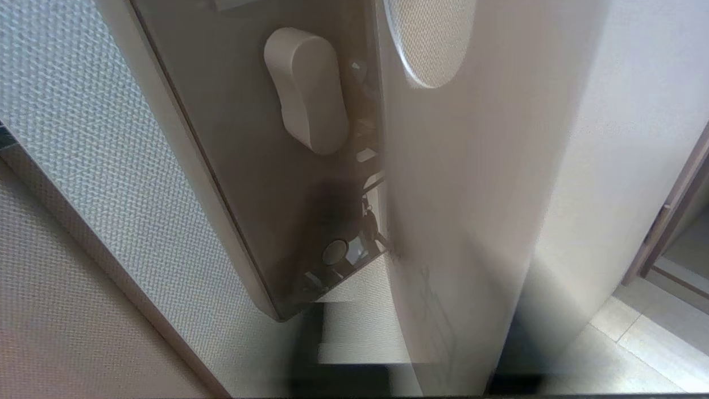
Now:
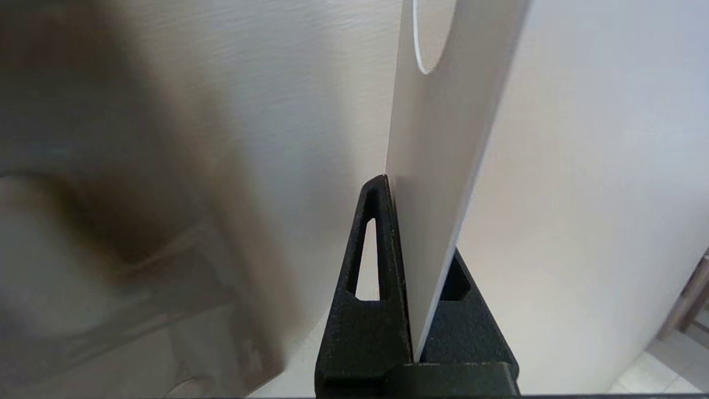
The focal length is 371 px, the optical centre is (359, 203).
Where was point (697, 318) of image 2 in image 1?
[656, 263]
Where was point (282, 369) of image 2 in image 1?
[359, 272]
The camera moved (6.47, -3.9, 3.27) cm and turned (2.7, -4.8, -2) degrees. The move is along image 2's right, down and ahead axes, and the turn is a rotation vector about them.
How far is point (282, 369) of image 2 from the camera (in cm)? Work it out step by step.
Match in image 1: (359, 272)
Lens distortion: small
Corrected for the turn = (359, 272) rotated by (-2.7, 4.8, 2) degrees = (388, 291)
Shift in x = 388 - 282 = 106 px
Pixels from centre = 388 - 359 = 29 px
Depth = (focal length * move right - pixels from centre * move ahead) / shift = (371 * 6.47 - 29 * 3.27) / 106 = (2400.37 - 94.83) / 106 = 2305.54 / 106 = 21.8 cm
